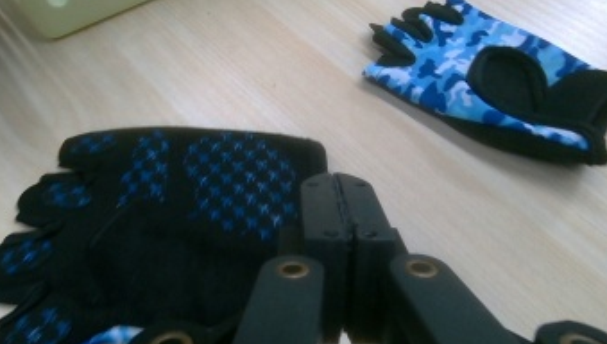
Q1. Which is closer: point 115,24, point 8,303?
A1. point 8,303

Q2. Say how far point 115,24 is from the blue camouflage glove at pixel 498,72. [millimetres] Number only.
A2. 204

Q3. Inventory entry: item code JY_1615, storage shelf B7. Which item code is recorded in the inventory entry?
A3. JY_1615

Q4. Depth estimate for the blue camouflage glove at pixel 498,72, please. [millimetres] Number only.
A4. 201

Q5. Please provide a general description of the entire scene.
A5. Two fingerless gloves in black and blue lie on a light wood-grain surface, one showing a patterned palm and the other a camouflage back. A black gripper extends into the view from the lower edge. Part of a pale yellowish-green object is visible in the upper left corner.

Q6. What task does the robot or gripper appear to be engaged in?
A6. The gripper appears to be handling or picking up items of handwear from a tabletop.

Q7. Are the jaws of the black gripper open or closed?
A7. The jaws of the gripper appear to be closed, with their tips together.

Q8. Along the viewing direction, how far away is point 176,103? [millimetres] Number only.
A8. 184

